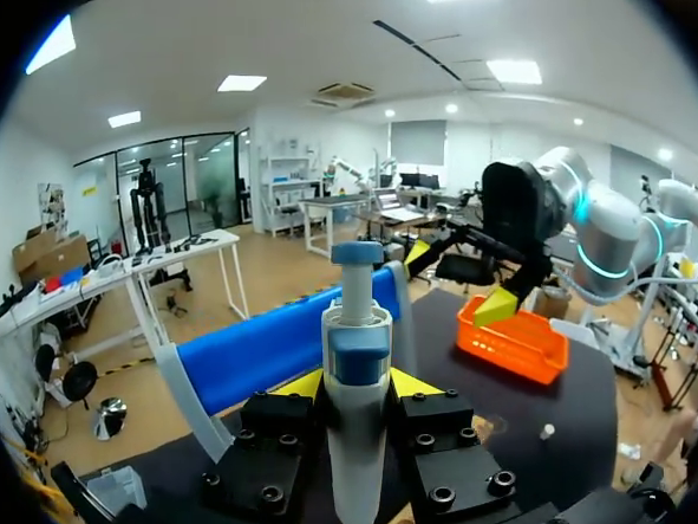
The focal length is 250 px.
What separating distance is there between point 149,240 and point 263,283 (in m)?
1.474

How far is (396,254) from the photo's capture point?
276.1 centimetres

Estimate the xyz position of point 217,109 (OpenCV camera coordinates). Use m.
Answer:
(-2.473, -2.916, 3.621)

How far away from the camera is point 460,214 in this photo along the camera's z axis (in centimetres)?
241.9

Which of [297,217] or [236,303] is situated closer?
[236,303]

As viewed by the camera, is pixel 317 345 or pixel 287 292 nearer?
pixel 317 345

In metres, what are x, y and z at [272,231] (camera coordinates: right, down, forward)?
(-1.433, -0.583, 4.525)

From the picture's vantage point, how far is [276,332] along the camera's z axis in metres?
0.220

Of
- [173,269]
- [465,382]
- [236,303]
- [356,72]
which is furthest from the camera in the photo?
[356,72]

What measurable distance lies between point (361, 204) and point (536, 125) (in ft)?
12.677

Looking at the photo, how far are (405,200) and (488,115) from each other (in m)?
2.664

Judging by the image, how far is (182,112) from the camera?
10.515ft

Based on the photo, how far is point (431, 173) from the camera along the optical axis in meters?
5.417

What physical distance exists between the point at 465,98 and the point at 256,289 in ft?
13.292

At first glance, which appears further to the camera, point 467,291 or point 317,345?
point 467,291

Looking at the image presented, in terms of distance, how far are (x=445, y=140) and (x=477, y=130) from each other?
808 mm

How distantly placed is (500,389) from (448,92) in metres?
4.121

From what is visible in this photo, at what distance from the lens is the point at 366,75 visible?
109.98 inches

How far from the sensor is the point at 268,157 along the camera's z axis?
404.3 cm

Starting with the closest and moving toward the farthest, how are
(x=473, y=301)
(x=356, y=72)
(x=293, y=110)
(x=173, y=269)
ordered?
1. (x=473, y=301)
2. (x=173, y=269)
3. (x=356, y=72)
4. (x=293, y=110)

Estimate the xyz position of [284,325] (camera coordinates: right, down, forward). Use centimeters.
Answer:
(-6.1, 6.0, 22.5)

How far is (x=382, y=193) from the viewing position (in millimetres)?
2286

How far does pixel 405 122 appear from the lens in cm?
542.0
